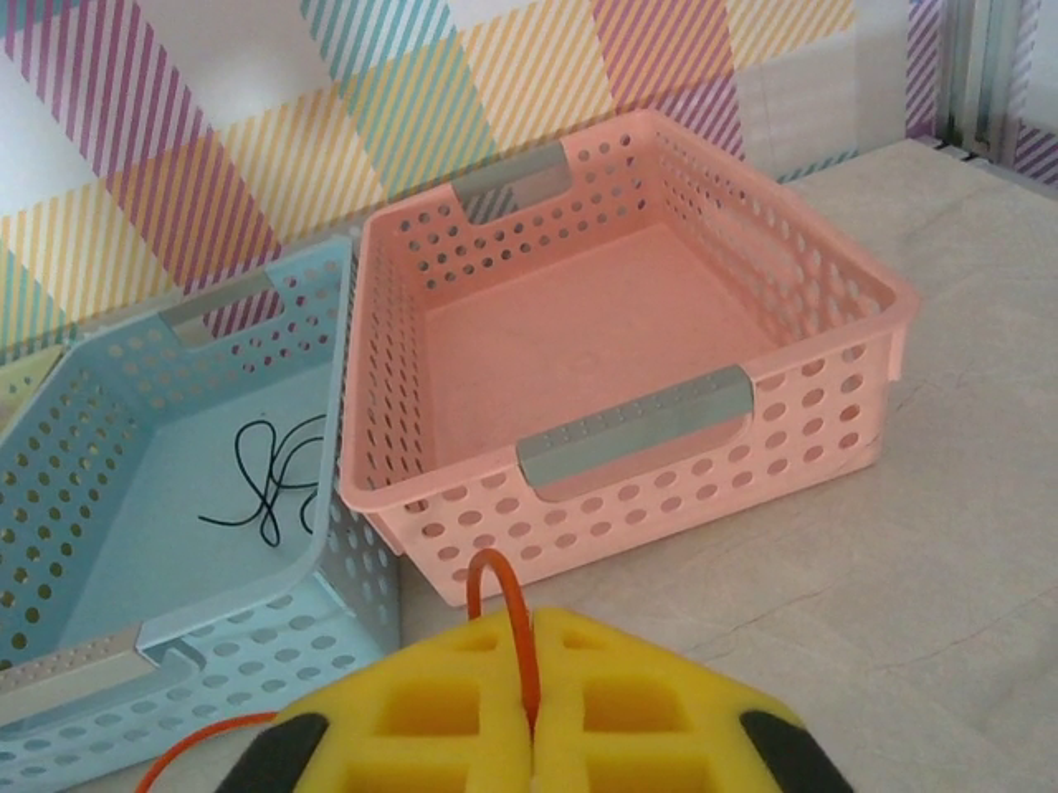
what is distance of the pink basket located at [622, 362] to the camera It's about 36.6 cm away.
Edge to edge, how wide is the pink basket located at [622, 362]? It measures about 21.0 cm.
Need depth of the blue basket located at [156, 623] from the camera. Close to 20.6 cm.
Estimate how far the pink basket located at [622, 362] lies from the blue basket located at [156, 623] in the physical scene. Looks like 25.4 cm.
